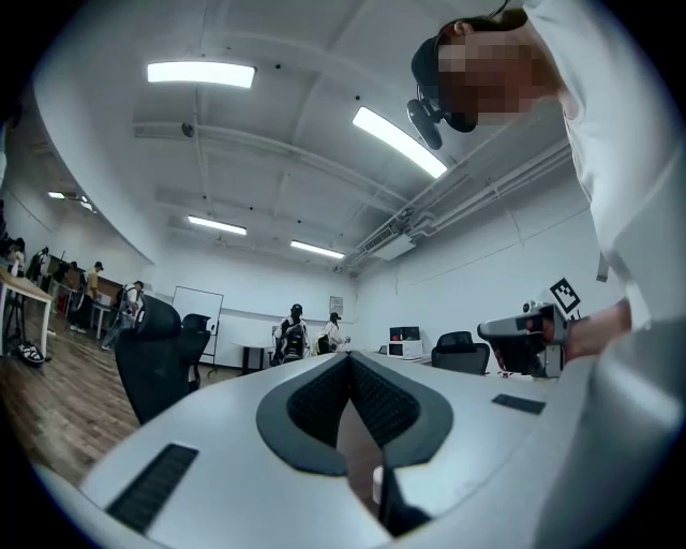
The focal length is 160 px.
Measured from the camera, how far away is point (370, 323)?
14.502 feet

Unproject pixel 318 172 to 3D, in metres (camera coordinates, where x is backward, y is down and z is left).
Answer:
(-2.404, -1.647, 0.437)

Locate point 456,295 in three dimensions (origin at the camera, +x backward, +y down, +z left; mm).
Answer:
(-2473, 414, -1921)

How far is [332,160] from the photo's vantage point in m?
2.338

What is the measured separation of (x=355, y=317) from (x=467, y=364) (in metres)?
4.272

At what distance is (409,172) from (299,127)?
6.271ft

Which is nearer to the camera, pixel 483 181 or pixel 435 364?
pixel 435 364

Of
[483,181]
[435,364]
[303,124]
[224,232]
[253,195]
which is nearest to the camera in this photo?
[435,364]

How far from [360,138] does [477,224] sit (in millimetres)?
2377

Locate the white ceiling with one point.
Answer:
(312, 55)

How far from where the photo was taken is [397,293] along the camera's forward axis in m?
3.789

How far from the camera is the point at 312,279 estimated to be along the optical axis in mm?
4852

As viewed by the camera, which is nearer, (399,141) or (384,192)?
(399,141)

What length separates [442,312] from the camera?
2.648 m

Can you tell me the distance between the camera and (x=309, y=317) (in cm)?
445.0

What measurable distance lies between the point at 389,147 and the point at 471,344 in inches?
107.47

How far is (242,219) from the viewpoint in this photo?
329.8 centimetres

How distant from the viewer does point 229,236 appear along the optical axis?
3719 mm
